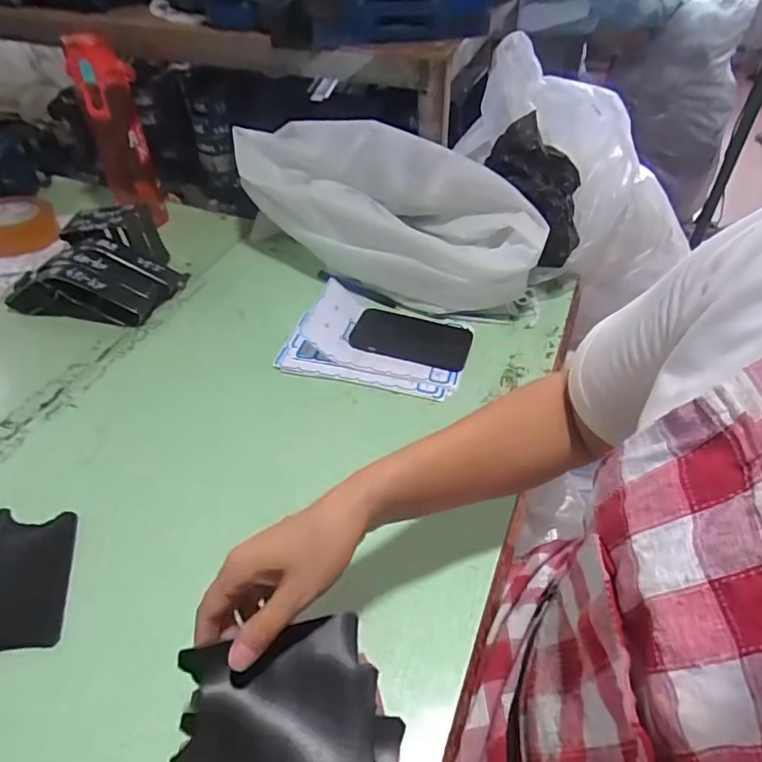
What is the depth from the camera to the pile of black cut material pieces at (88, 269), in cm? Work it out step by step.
Edges: (13, 284), (185, 283)
Real span across the line of sight ≈ 23.8 cm
Apparent span = √((185 - 13)² + (284 - 283)²) = 172 px
Focal length ≈ 550 px
Distance = focal length · real span / apparent span = 550 · 23.8 / 172 = 76.1 cm
